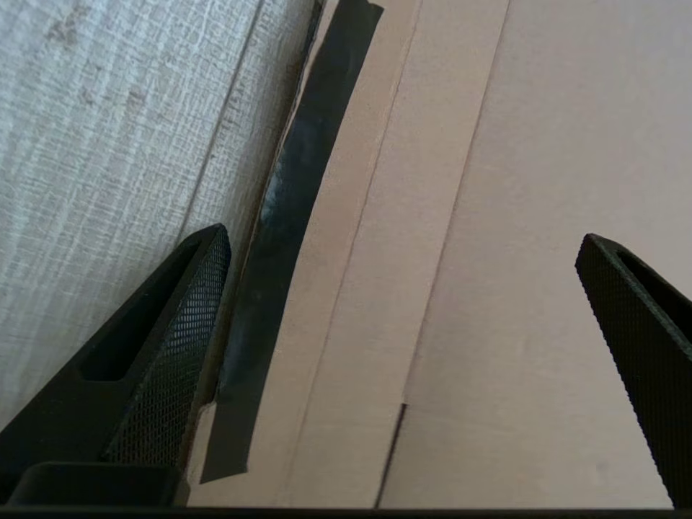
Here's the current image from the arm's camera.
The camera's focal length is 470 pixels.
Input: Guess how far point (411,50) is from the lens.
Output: 15.7 cm
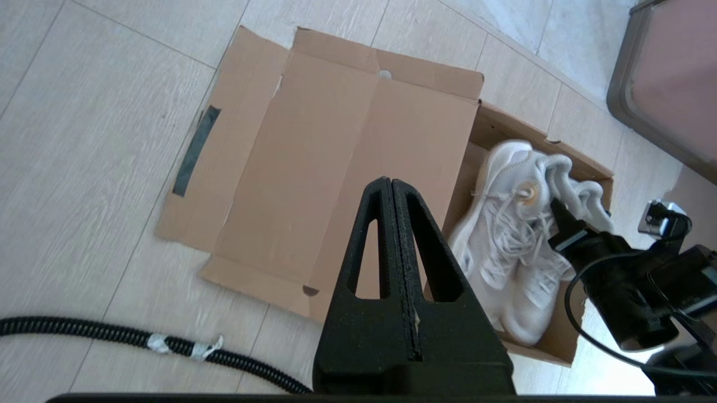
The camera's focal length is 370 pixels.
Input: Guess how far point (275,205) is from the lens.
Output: 53.9 cm
